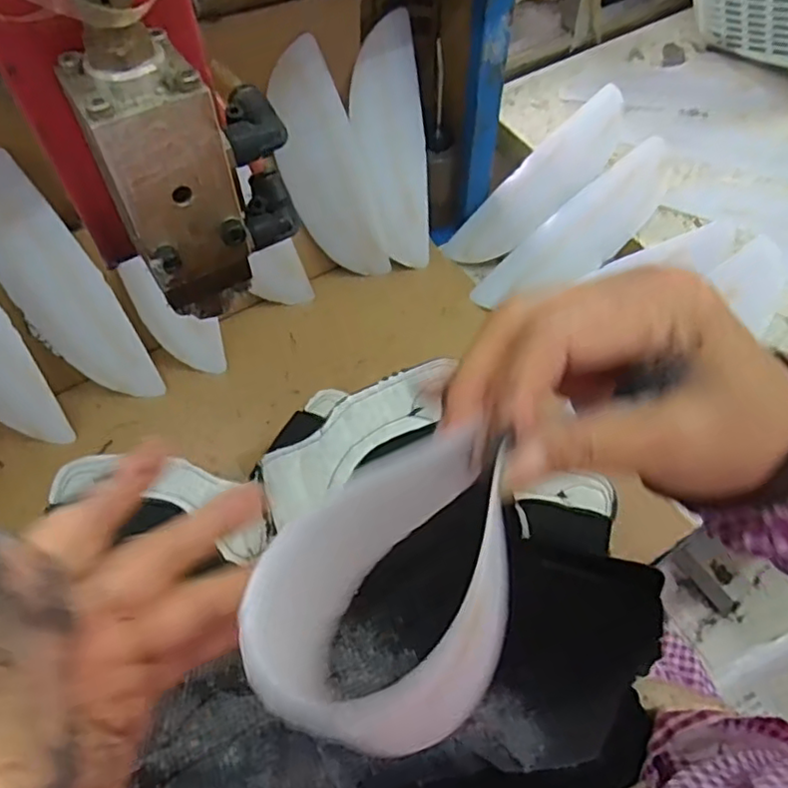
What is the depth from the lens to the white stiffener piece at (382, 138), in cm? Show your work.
Opposite edges: (382, 18), (412, 268)
True size parallel to the image plane: about 23.4 cm
Size in pixels = sqrt((412 - 382)^2 + (268 - 18)^2) = 252 px
Focal length: about 640 px
Distance = focal length * true size / size in pixels = 640 * 23.4 / 252 = 59.4 cm
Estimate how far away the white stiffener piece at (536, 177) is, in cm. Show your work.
Opposite edges: (445, 255), (623, 99)
True size parallel to the image plane: about 23.5 cm
Size in pixels = sqrt((623 - 445)^2 + (255 - 99)^2) = 237 px
Distance = focal length * true size / size in pixels = 640 * 23.5 / 237 = 63.5 cm
